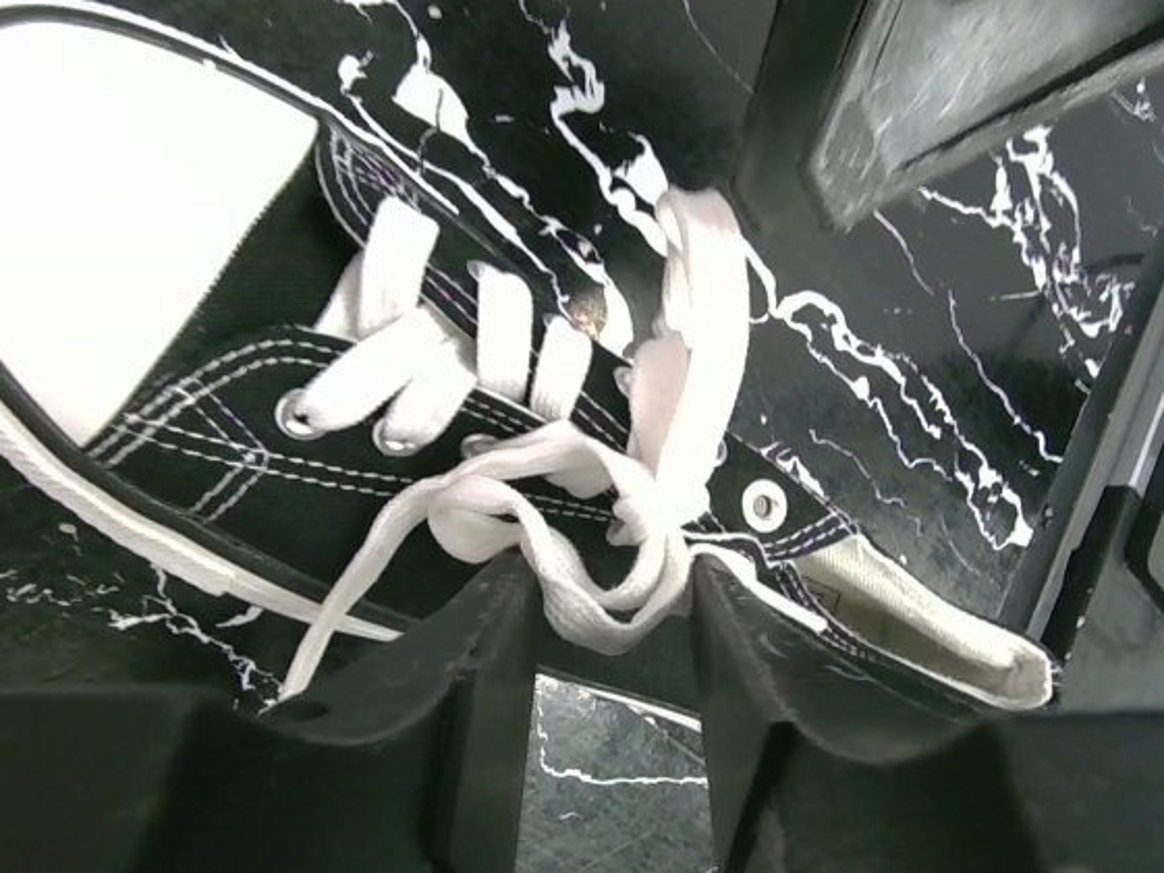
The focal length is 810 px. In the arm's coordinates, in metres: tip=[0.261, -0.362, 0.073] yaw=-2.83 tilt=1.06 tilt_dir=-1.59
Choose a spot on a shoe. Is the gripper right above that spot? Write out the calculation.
Shoe: at (245, 343)
Going straight down, the gripper lands at: (619, 570)
Offset right in the picture ~ -0.064 m
Offset up in the picture ~ 0.037 m
Picture right, in the arm's axes = (cos(yaw), sin(yaw)) = (cos(-2.83), sin(-2.83)) = (-0.952, -0.307)
Picture up, in the arm's axes = (-sin(yaw), cos(yaw)) = (0.307, -0.952)
Move = offset right * picture right + offset up * picture up = -0.064 * (-0.952, -0.307) + 0.037 * (0.307, -0.952) = (0.072, -0.016) m
New position = tip + move = (0.261, -0.362) + (0.072, -0.016) = (0.333, -0.378) m
Length of the move = sqrt(0.072**2 + (-0.016)**2) = 0.074 m
Lined up (within 0.02 m)? 0.074 >= 0.02, so no
